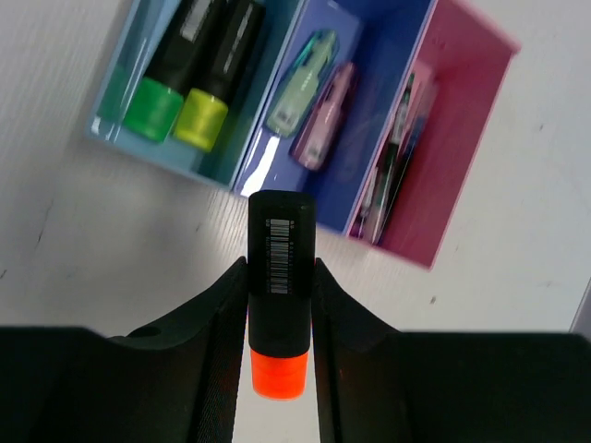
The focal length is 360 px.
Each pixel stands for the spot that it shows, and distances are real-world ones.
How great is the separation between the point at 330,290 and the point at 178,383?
61 millimetres

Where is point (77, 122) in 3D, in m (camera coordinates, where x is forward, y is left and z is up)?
(0.225, 0.138, 0.066)

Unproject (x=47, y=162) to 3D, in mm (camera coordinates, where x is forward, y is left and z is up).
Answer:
(223, 155, 40)

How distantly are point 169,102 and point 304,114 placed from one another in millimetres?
93

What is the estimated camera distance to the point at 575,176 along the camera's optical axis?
395mm

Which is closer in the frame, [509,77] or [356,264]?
[356,264]

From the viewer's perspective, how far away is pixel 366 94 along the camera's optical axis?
0.830 ft

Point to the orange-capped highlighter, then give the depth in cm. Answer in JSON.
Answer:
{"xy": [280, 236], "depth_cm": 13.1}

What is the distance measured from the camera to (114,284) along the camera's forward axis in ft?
0.813

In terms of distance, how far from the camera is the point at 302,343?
0.475ft

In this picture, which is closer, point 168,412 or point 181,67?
point 168,412

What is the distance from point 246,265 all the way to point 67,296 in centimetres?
17.0

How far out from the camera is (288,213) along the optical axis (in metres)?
0.128

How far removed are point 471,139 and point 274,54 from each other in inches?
5.89

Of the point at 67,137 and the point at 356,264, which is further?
the point at 356,264

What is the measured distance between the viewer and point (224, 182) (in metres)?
0.201

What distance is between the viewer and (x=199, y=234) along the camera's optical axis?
0.263 m

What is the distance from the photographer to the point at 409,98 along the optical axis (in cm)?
30.0
